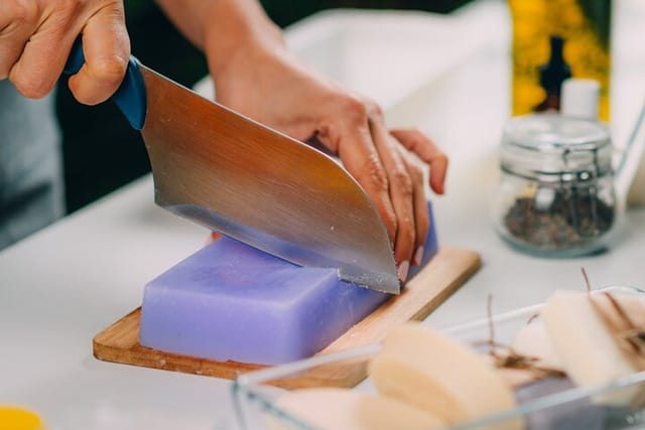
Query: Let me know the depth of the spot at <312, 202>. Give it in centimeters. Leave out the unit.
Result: 111.6
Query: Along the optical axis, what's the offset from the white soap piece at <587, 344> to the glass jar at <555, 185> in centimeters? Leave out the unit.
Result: 29.4
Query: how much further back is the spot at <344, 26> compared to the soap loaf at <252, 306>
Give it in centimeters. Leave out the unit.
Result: 71.8
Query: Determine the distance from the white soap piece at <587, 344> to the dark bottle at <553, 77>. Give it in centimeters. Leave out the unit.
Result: 53.8
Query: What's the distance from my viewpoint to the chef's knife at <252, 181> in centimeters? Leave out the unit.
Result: 112.9
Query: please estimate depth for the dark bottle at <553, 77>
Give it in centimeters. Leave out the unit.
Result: 142.0
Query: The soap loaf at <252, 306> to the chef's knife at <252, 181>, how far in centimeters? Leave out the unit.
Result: 10.3
